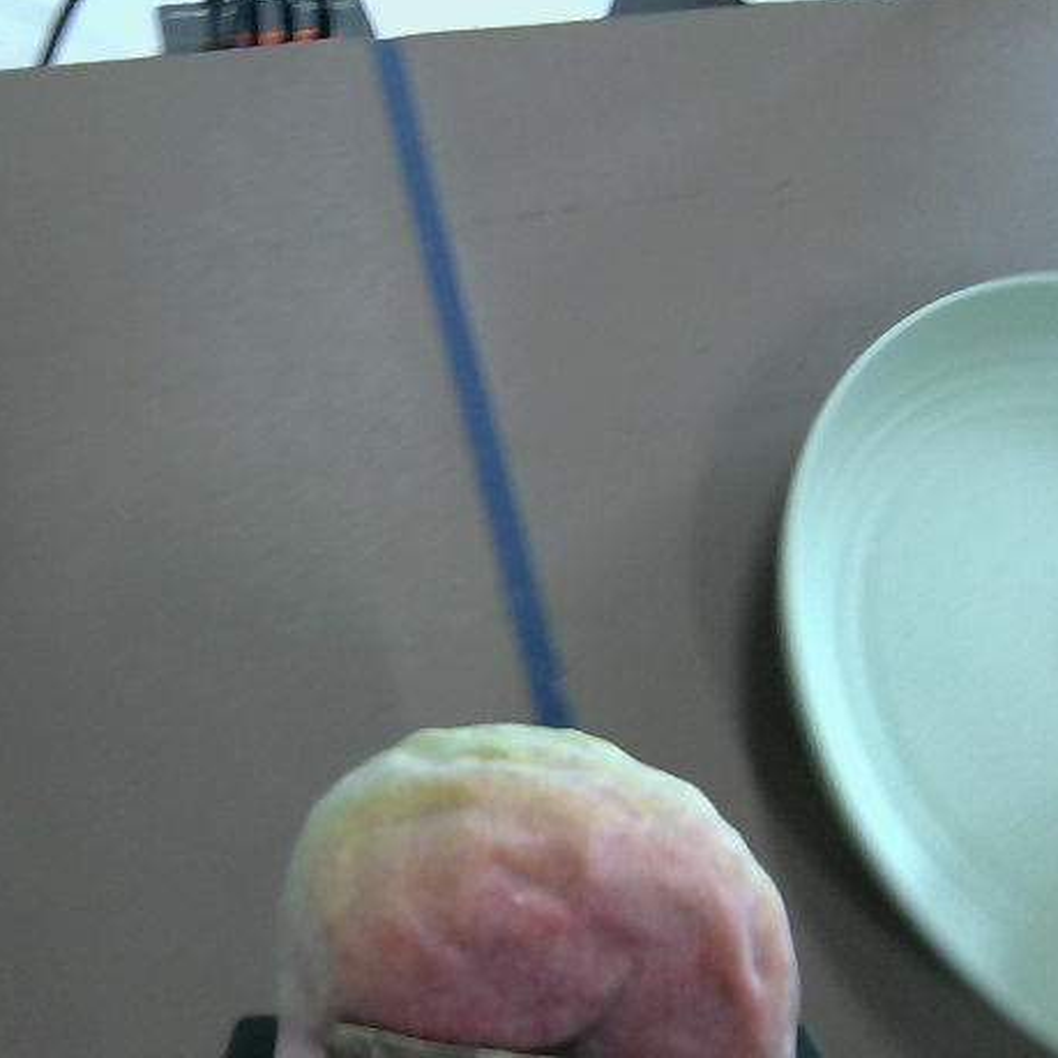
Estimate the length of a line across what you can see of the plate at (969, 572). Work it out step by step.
Real span ~ 18.9 cm
Edge pixels: (968, 291), (968, 978)
Span in the image = 978 - 291 = 687 px
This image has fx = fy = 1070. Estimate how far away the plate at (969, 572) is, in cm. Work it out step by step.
Depth = focal length * real span / span in the image = 1070 * 18.9 / 687 = 29.4 cm
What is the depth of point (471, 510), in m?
0.301
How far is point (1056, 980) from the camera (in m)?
0.266
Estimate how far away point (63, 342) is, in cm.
30.3
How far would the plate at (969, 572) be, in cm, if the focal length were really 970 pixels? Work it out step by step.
Depth = focal length * real span / span in the image = 970 * 18.9 / 687 = 26.7 cm
